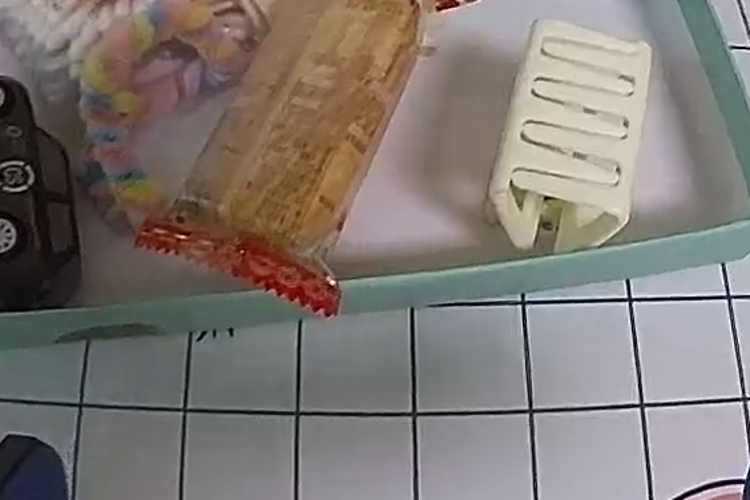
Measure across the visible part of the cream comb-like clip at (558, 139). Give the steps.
True size ≈ 3.0 cm
Edge pixels: (505, 126), (635, 159)
Apparent size = √((635 − 505)² + (159 − 126)²) = 134 px
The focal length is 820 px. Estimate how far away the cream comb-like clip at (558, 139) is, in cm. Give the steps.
Depth = focal length × true size / apparent size = 820 × 3.0 / 134 = 18.4 cm
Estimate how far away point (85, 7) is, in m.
0.21
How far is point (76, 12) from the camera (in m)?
0.21
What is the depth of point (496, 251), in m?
0.22
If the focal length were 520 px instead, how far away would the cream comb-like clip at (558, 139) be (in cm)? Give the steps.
Depth = focal length × true size / apparent size = 520 × 3.0 / 134 = 11.6 cm
